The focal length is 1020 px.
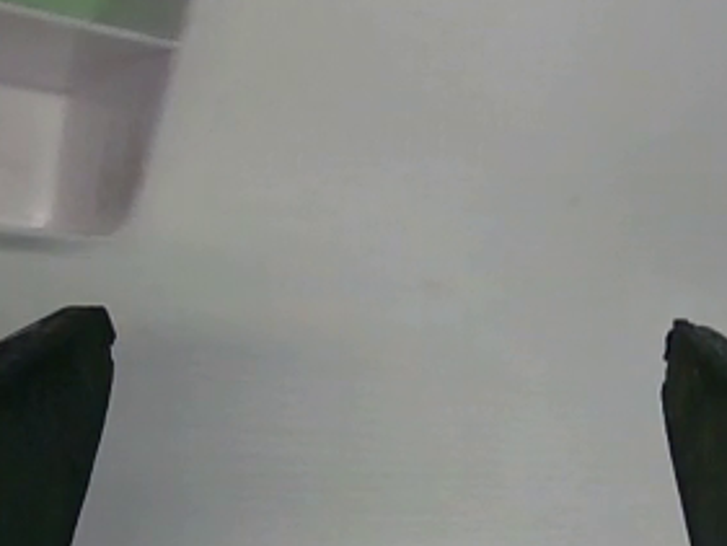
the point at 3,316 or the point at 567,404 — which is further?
the point at 567,404

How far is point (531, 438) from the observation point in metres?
0.414

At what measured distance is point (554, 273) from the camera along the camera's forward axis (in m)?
0.419

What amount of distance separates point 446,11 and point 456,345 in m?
0.130

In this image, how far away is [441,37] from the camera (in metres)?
0.389

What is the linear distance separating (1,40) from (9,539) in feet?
0.562

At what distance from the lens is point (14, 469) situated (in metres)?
0.119

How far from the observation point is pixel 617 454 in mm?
439

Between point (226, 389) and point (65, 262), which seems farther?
point (226, 389)

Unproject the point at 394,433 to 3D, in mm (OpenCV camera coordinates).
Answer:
(12, 59, 381)

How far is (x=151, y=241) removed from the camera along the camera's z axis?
0.333m

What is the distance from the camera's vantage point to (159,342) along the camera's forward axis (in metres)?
0.335

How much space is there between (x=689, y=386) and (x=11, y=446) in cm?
8.3

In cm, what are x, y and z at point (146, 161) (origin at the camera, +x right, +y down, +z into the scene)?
(-5.3, -2.7, 25.2)

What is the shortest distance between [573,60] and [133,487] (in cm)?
24.4

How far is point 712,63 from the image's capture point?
466mm

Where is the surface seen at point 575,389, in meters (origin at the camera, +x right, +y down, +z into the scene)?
(0.089, 0.049, 0.426)

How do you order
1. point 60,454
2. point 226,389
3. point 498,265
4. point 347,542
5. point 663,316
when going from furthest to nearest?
point 663,316, point 498,265, point 347,542, point 226,389, point 60,454

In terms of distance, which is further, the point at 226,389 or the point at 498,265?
the point at 498,265

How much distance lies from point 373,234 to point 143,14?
5.40 inches

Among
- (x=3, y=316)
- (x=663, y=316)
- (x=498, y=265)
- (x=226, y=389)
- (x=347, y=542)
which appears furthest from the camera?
(x=663, y=316)

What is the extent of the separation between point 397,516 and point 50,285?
153 mm

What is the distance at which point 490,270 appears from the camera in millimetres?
402
